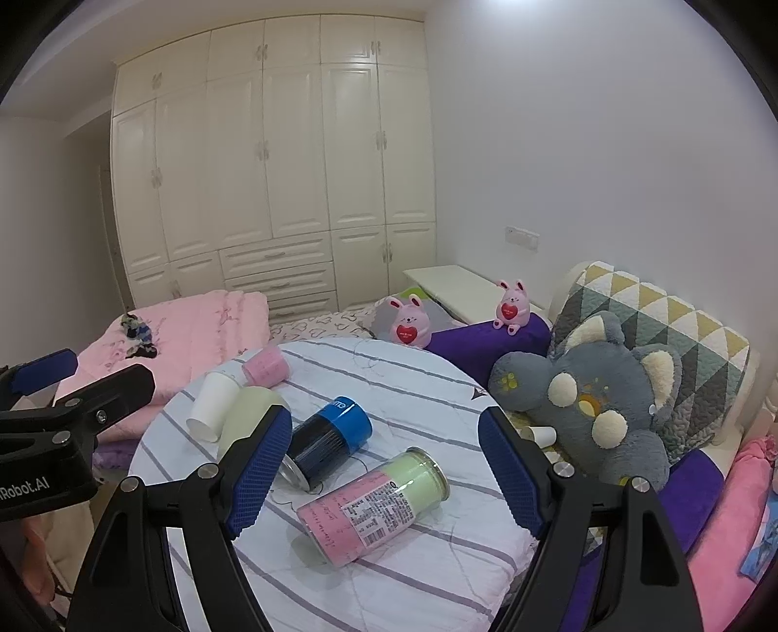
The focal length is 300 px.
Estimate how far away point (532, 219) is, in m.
1.186
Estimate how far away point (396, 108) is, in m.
1.655
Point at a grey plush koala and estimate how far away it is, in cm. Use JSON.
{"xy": [606, 398], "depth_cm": 56.1}
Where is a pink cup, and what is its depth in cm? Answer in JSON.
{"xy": [266, 369], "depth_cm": 44.4}
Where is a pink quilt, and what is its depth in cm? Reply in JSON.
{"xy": [198, 332], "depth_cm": 104.8}
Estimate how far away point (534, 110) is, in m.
0.926
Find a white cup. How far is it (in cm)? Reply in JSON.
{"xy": [220, 391], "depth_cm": 37.1}
